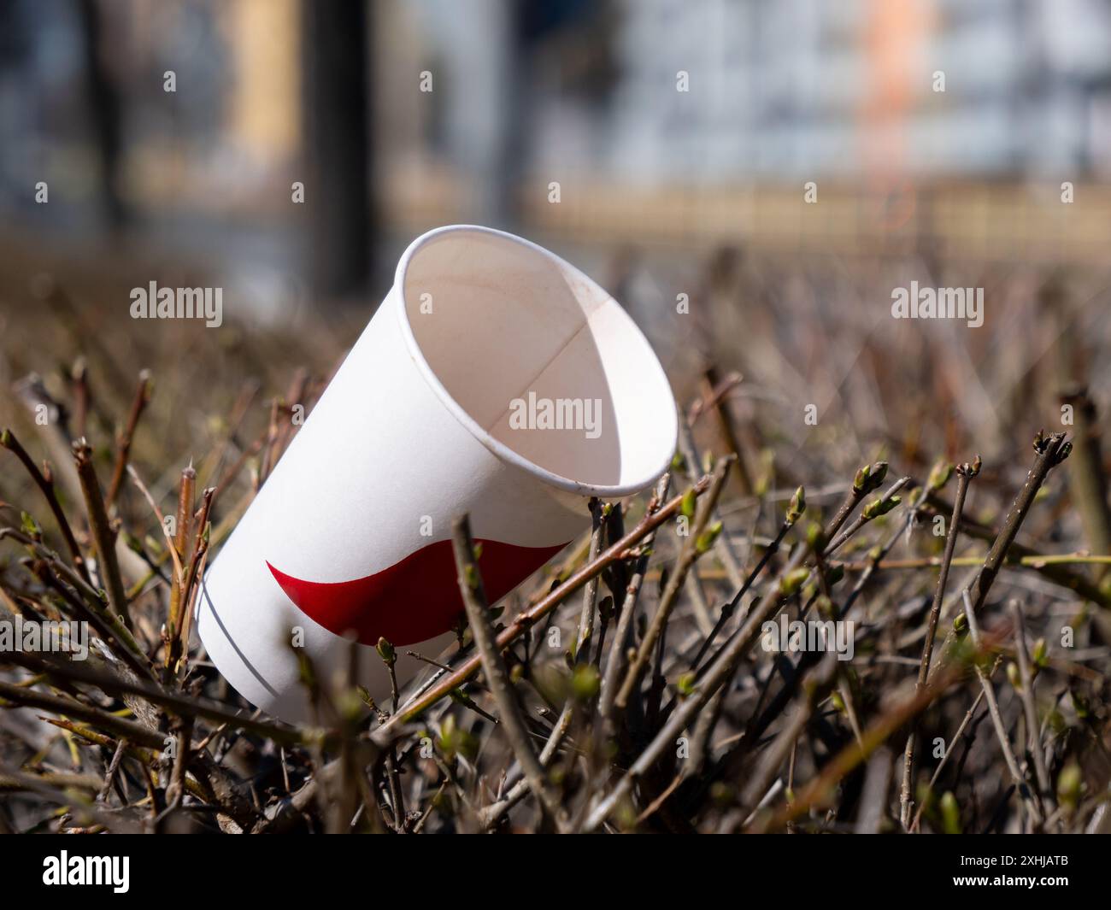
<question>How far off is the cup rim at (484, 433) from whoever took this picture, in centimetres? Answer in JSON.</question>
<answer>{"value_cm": 39.3}</answer>
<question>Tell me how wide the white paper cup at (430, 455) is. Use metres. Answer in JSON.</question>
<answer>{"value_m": 0.066}</answer>
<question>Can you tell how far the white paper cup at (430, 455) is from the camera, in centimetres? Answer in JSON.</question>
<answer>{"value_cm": 40.1}</answer>
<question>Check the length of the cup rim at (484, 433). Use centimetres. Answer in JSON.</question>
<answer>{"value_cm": 7.5}</answer>
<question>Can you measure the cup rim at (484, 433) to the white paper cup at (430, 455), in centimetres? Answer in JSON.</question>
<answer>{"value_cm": 1.5}</answer>
